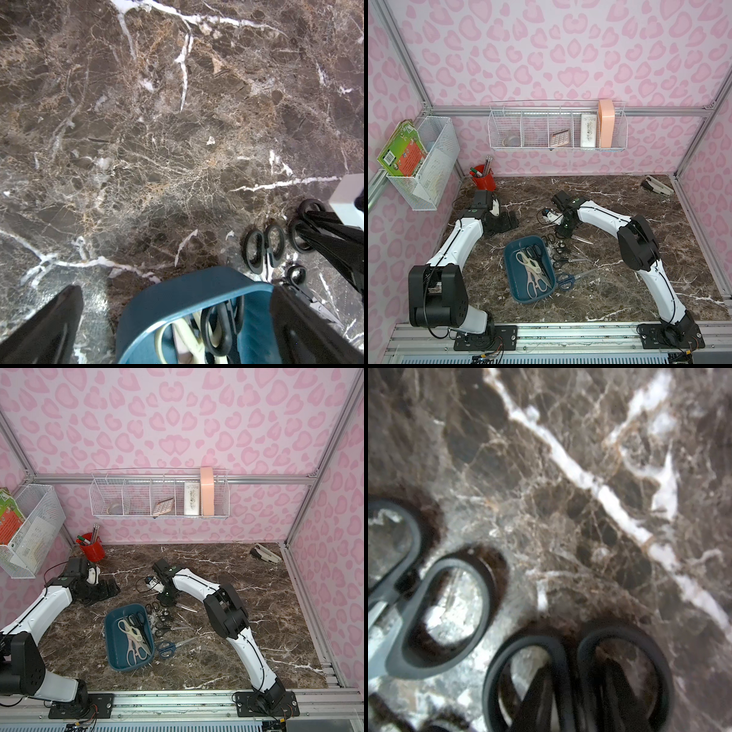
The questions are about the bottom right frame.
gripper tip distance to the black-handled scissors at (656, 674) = 3 centimeters
